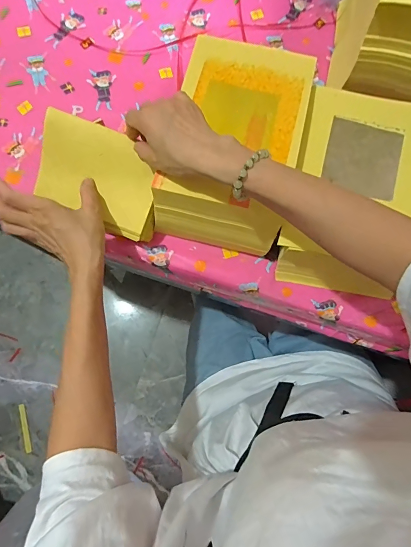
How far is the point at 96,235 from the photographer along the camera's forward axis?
1.261 feet

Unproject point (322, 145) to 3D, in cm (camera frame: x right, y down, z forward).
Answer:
(14.8, -16.1, 42.2)

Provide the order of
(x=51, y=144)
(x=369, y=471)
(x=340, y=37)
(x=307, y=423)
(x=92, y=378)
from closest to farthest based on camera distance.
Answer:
1. (x=369, y=471)
2. (x=92, y=378)
3. (x=307, y=423)
4. (x=51, y=144)
5. (x=340, y=37)

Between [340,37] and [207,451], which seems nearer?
[207,451]

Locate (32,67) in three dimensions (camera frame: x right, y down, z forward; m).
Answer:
(-0.276, -0.328, 0.533)

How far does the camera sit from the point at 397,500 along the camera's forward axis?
21.3 cm

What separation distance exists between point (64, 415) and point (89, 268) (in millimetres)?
150

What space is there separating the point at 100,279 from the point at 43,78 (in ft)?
1.237

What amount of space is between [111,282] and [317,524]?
1.080m

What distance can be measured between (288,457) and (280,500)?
0.045 m

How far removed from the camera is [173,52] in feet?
1.783

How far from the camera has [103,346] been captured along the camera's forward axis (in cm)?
36.5

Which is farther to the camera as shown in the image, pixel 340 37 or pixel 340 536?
pixel 340 37

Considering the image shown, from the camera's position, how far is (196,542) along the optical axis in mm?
283

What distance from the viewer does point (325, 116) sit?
0.430m

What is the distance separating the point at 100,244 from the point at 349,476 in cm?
32.2

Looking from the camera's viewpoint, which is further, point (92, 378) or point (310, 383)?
point (310, 383)

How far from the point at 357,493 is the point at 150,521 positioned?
0.184 m

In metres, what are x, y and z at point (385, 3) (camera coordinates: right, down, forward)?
(0.199, -0.299, 0.369)

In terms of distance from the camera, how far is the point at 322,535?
205mm

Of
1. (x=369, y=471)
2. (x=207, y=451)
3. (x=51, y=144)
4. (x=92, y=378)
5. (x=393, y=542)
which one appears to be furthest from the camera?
(x=207, y=451)

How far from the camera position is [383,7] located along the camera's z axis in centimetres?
37.5

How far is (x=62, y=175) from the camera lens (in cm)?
43.2
